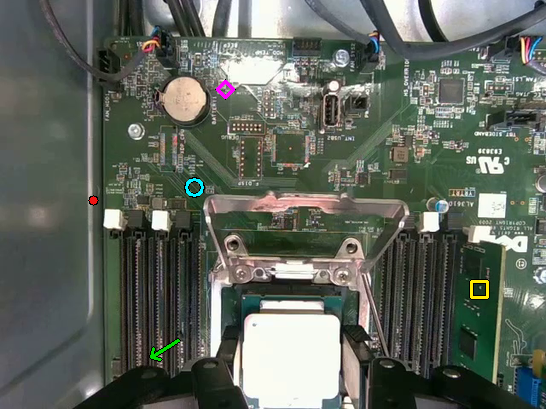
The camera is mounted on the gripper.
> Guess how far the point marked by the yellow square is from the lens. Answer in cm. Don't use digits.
Fourteen centimetres.
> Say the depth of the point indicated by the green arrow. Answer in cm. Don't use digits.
Sixteen centimetres.
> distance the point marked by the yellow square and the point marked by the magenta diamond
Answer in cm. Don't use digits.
Fourteen centimetres.
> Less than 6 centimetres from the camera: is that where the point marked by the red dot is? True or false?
False.
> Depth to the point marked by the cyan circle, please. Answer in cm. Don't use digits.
Sixteen centimetres.
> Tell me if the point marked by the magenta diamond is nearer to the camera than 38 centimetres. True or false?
True.
